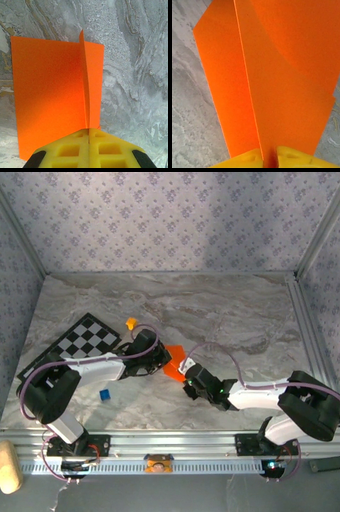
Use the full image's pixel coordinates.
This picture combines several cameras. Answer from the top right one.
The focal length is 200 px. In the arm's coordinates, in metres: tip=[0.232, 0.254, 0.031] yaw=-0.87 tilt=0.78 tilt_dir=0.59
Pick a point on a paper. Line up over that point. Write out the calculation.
Paper: at (293, 52)
Spot straight below the gripper: (271, 156)
Gap right in the image ≈ 0.017 m
Gap up in the image ≈ 0.062 m
Image right, in the arm's axes = (cos(yaw), sin(yaw)) = (cos(-0.87), sin(-0.87)) = (0.645, -0.764)
Image up, in the arm's axes = (-sin(yaw), cos(yaw)) = (0.764, 0.645)
Move = gap right × image right + gap up × image up = 0.017 × (0.645, -0.764) + 0.062 × (0.764, 0.645) = (0.058, 0.027) m
Target = tip + move = (0.232, 0.254) + (0.058, 0.027) = (0.290, 0.281) m
Length of the move = √(0.058² + 0.027²) = 0.064 m
Already lined up (within 0.02 m)? 0.064 ≥ 0.02, so no
